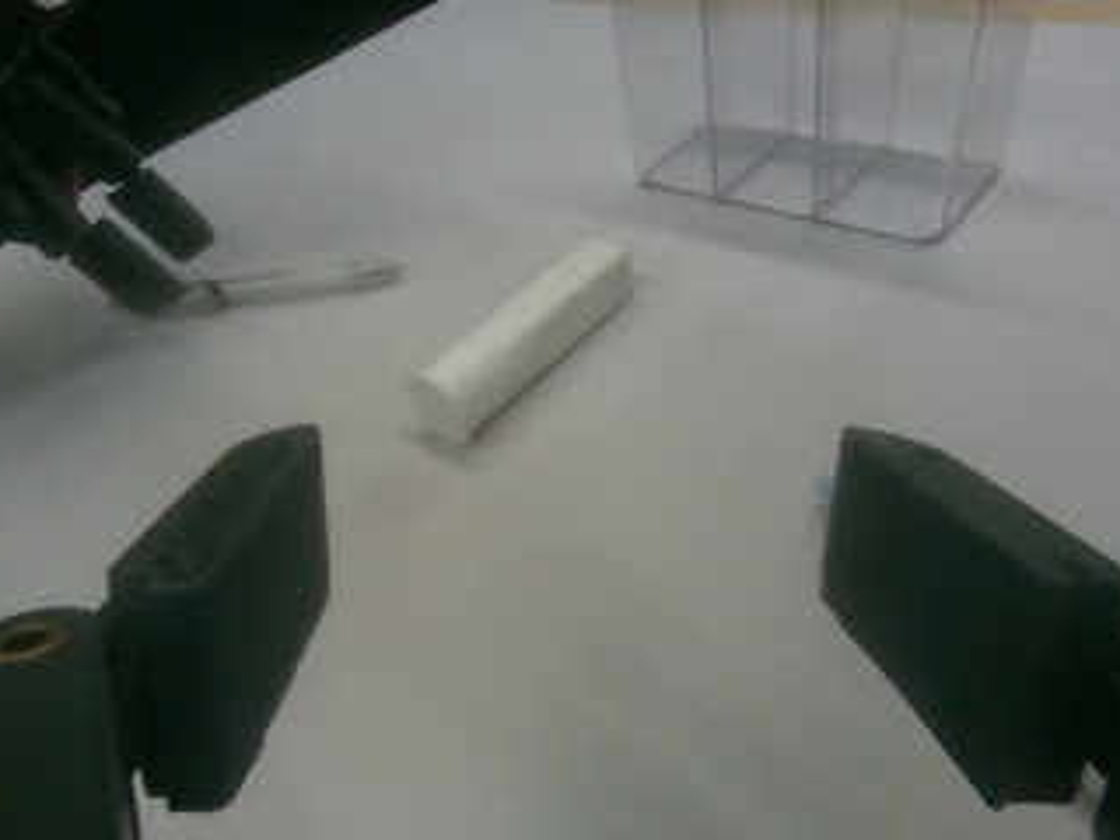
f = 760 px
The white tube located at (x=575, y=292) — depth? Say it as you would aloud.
Twenty-five centimetres
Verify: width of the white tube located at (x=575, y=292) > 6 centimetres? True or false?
False
